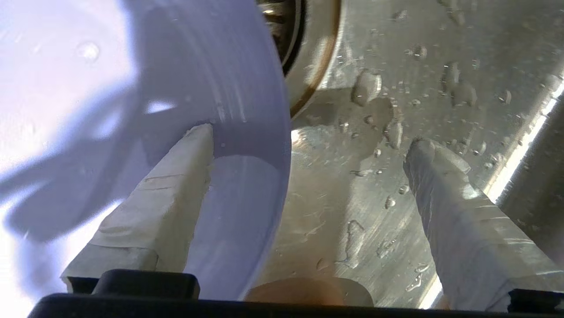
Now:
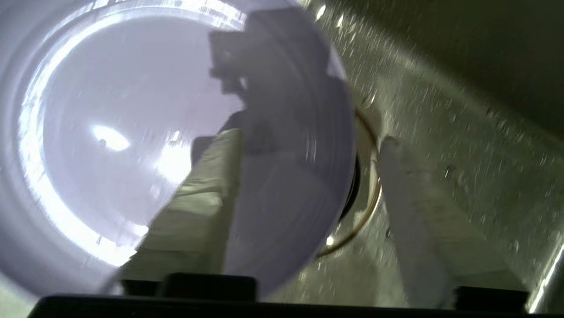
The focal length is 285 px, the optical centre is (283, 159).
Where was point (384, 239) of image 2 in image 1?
[361, 109]
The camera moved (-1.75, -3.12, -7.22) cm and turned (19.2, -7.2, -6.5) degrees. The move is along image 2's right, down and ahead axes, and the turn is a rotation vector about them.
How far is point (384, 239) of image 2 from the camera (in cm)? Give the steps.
In image 1: (361, 109)
Lens distortion: small
Without the rotation = (361, 109) rotated by (-19.2, 7.2, 6.5) degrees = (402, 217)
Parallax in y = 217 - 239 = -22 px
Pixels from centre = 217 - 159 = 58 px
Depth = (focal length * move down - pixels from centre * move ahead) / parallax = (285 * (-3.12) - 58 * (-7.22)) / (-22) = (-889.2 - (-418.76)) / (-22) = -470.44 / (-22) = 21.4 cm
